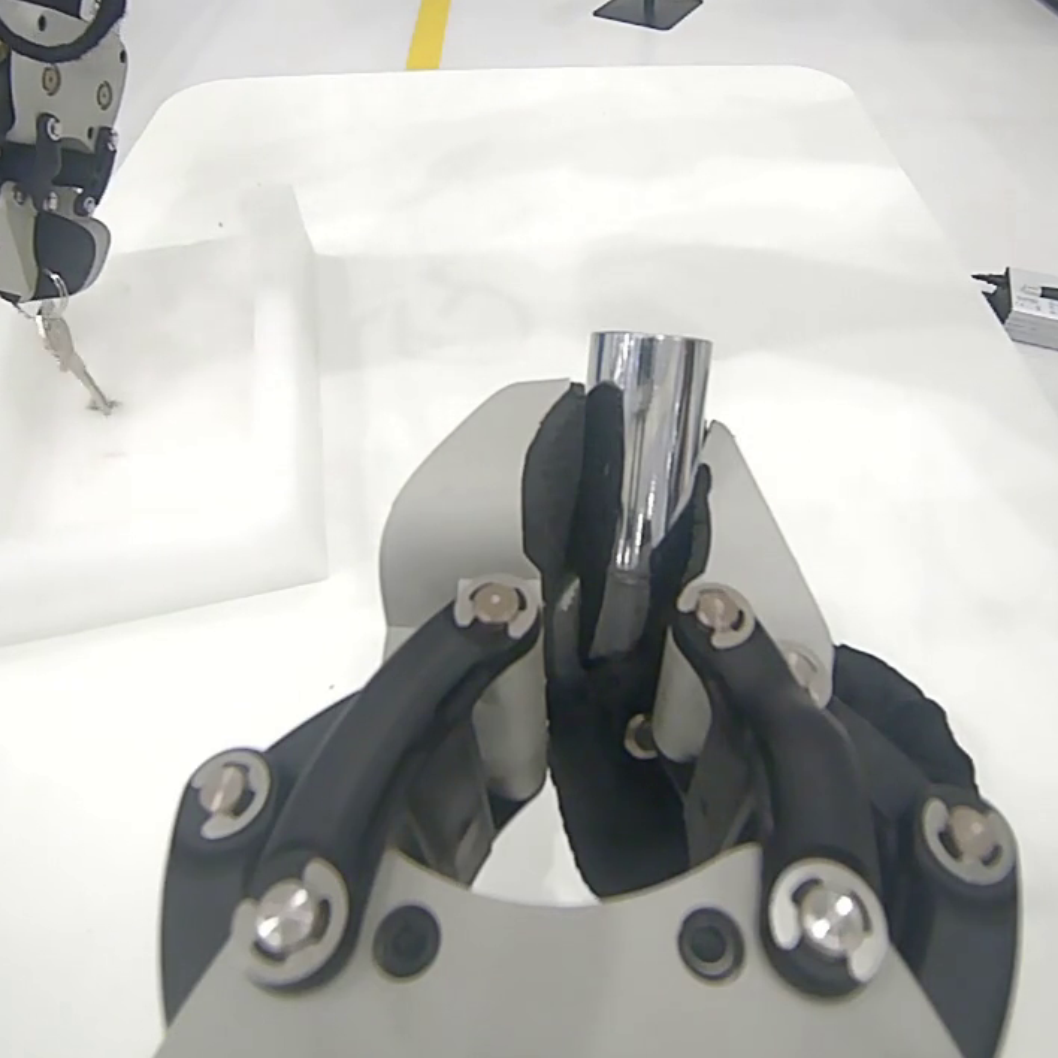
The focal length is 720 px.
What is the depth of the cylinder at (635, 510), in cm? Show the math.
Physical size ≈ 4.8 cm
Endpoints: (622, 650), (652, 336)
Apparent size = √((652 − 622)² + (650 − 336)²) = 315 px
Distance = focal length × physical size / apparent size = 720 × 4.8 / 315 = 11.0 cm
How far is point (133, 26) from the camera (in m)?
2.351
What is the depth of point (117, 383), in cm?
37.6
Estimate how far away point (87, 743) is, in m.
0.274
